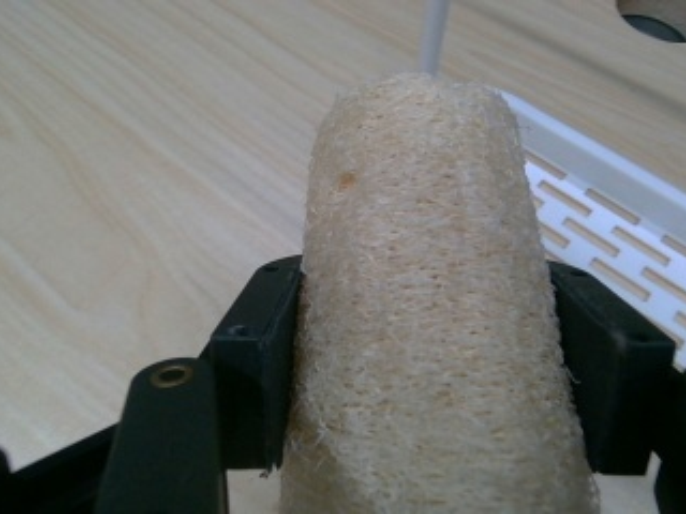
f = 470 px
Prompt: If I'm looking through this camera, how far away is the spot at (x=179, y=127)?
A) 8 inches
B) 16 inches
C) 2 inches
D) 4 inches
Response: A)

Prompt: For this image, determine the depth of the spot at (x=633, y=24).
A) 5 inches
B) 3 inches
C) 9 inches
Response: C)

Prompt: the spot at (x=215, y=238) vs the spot at (x=84, y=84), which is further away
A) the spot at (x=84, y=84)
B) the spot at (x=215, y=238)
Response: A)

Prompt: The spot at (x=86, y=395) is how far from the camera?
A) 6 inches
B) 12 inches
Response: A)

Prompt: Guess how far the spot at (x=5, y=296) is from the lens.
A) 3 inches
B) 6 inches
Response: B)

Prompt: I'd like to know the distance between the spot at (x=425, y=67) and the spot at (x=86, y=395).
A) 4 inches
B) 6 inches
Response: B)

